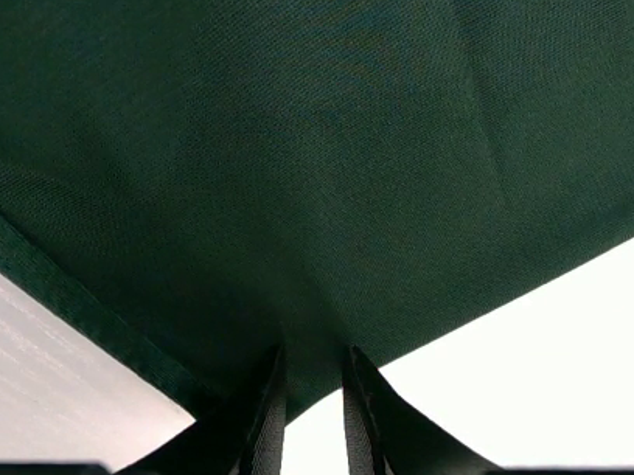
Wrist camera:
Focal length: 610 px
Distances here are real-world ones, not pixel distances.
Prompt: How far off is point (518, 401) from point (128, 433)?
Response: 11 centimetres

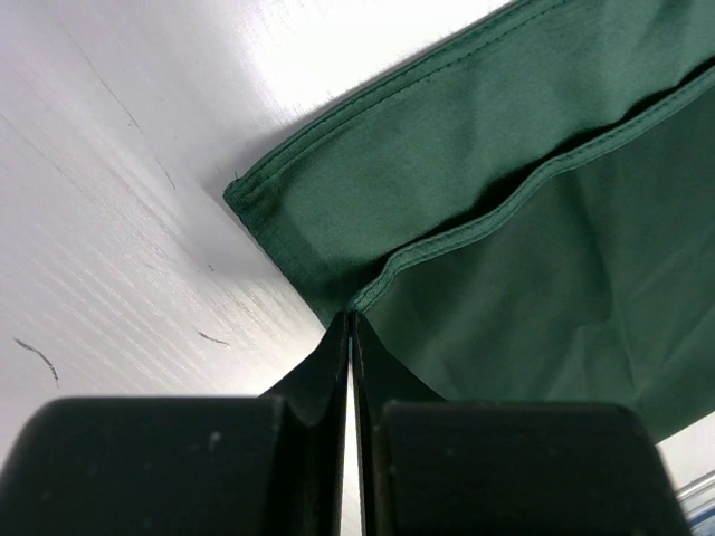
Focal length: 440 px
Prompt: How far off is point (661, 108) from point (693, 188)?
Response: 4 centimetres

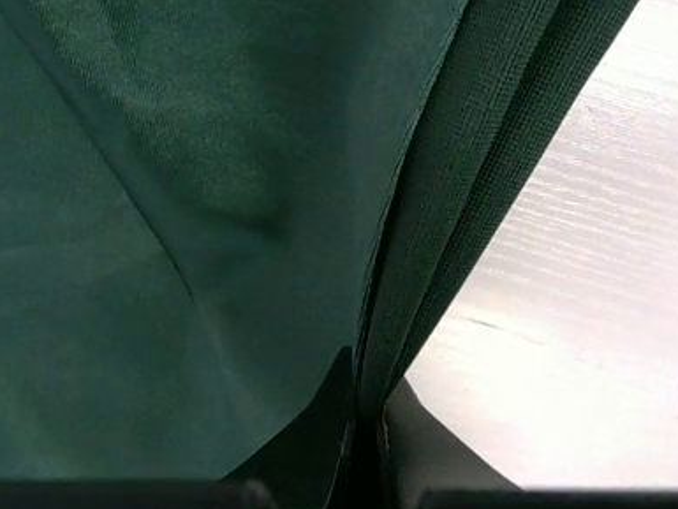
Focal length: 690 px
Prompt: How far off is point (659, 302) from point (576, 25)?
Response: 11 centimetres

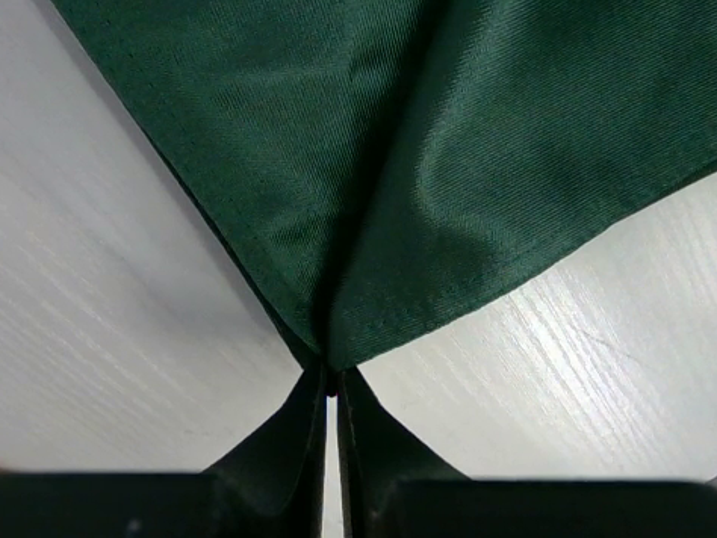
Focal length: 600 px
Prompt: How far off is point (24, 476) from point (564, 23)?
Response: 14 centimetres

